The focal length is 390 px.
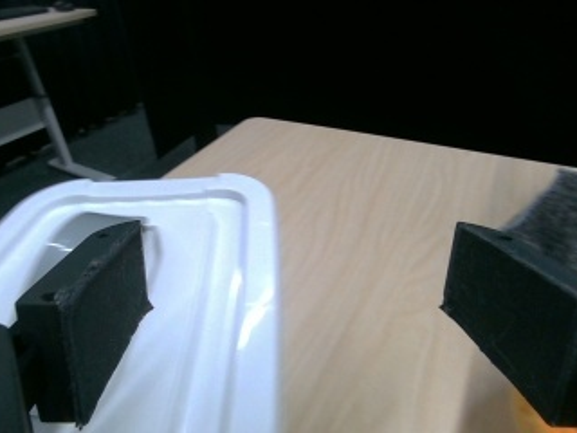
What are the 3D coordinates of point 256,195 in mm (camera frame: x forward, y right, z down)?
(243, -20, -13)

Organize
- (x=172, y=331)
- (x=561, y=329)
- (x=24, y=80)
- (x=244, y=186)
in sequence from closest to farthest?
(x=561, y=329) → (x=172, y=331) → (x=244, y=186) → (x=24, y=80)

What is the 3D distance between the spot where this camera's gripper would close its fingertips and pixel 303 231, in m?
0.32

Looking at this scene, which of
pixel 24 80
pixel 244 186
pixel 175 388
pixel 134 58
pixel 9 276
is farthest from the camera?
pixel 24 80

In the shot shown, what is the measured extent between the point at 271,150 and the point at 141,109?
93.82 inches

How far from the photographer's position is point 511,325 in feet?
0.27

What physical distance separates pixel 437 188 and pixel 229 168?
27.1cm

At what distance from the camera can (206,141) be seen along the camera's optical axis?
5.816 ft

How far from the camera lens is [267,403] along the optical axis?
0.14 metres

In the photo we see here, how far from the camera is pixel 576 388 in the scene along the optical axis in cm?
7.2

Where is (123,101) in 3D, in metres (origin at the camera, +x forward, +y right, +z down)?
(2.566, -1.116, -0.774)

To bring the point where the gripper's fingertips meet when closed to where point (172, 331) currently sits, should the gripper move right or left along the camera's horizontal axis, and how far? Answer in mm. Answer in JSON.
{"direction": "left", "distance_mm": 53}

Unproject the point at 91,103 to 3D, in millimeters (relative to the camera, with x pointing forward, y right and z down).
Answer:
(2363, -1238, -707)

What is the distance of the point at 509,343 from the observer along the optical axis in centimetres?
8.4

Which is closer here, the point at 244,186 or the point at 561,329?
the point at 561,329

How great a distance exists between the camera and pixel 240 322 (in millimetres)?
166

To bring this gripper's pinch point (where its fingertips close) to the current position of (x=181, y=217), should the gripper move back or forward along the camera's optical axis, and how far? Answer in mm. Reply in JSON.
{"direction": "forward", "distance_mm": 122}

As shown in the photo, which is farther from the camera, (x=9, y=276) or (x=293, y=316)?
(x=293, y=316)

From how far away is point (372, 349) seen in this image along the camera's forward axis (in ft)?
1.01

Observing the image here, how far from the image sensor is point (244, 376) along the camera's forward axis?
0.14 meters

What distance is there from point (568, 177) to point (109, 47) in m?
2.58

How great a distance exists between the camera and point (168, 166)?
196.6cm

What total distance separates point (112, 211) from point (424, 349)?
25.0 cm

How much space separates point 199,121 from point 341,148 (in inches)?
49.15

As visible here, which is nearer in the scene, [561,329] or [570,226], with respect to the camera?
[561,329]

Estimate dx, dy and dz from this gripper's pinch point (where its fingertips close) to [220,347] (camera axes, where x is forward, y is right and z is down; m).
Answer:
(0.050, -0.030, 0.048)

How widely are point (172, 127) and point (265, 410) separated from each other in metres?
1.63
